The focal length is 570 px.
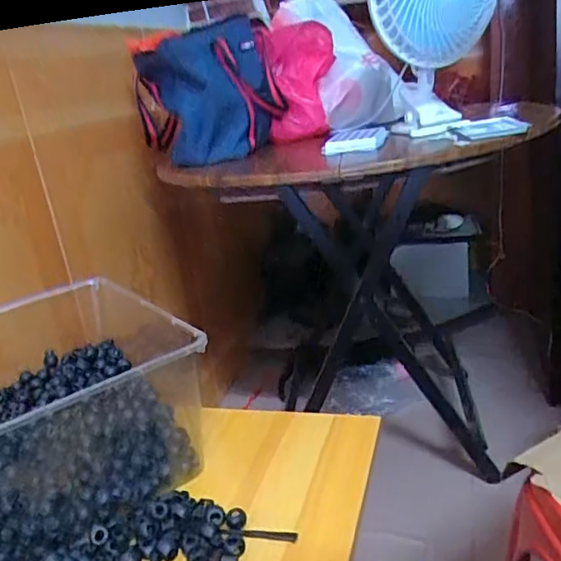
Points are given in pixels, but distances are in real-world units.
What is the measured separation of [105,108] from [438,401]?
2.761 feet

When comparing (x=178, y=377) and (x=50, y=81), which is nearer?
(x=178, y=377)

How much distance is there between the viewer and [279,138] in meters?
1.013

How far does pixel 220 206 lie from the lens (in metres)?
1.435

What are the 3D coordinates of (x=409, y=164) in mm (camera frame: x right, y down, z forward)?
(185, -166, 812)

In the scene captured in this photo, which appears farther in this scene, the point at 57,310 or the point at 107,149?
the point at 107,149

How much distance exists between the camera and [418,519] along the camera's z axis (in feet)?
3.615

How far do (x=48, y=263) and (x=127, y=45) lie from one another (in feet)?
1.257

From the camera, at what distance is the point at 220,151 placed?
3.391 feet

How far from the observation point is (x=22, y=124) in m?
0.887

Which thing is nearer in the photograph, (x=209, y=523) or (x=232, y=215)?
(x=209, y=523)

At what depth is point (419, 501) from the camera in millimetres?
1129

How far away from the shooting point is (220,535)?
1.546 feet

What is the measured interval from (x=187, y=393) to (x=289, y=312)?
3.590 ft

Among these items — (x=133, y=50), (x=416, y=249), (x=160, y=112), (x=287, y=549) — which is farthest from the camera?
(x=416, y=249)

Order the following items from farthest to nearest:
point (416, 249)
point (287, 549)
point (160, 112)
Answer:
1. point (416, 249)
2. point (160, 112)
3. point (287, 549)

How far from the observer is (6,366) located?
85.4cm

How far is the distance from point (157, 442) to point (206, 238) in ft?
3.232

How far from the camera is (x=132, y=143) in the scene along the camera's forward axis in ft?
3.559

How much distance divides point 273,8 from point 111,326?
727mm

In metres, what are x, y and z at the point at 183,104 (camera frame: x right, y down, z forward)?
(-0.168, -0.304, 0.977)

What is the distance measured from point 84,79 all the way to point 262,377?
3.773 ft

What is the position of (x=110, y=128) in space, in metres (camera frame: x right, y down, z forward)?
(-0.309, -0.276, 1.028)
